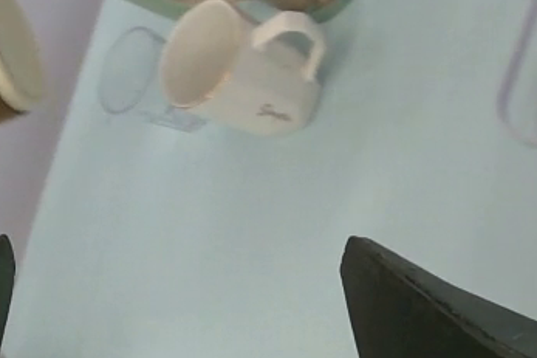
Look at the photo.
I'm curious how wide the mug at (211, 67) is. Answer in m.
about 0.078m
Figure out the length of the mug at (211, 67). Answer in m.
about 0.119m
